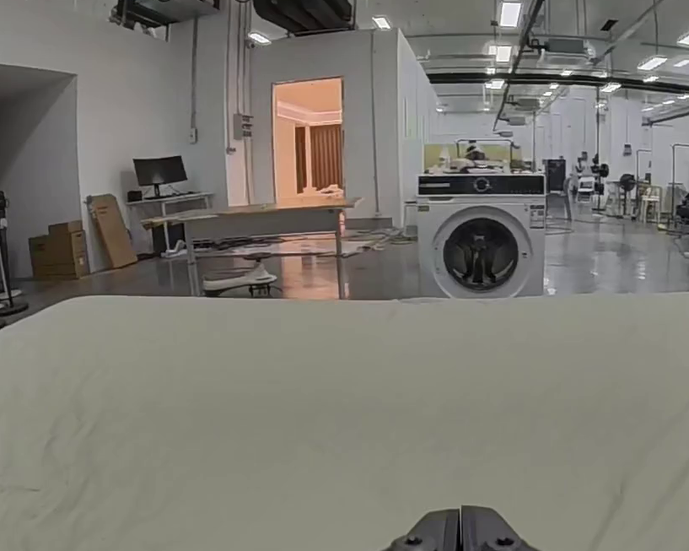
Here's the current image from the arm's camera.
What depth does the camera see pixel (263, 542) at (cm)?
35.8 cm
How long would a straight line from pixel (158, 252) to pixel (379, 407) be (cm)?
608.7 cm
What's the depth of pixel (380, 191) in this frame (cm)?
696.5 cm
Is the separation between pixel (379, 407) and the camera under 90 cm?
Yes
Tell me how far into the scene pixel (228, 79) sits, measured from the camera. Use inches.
259.8 in
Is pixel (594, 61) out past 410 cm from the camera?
Yes
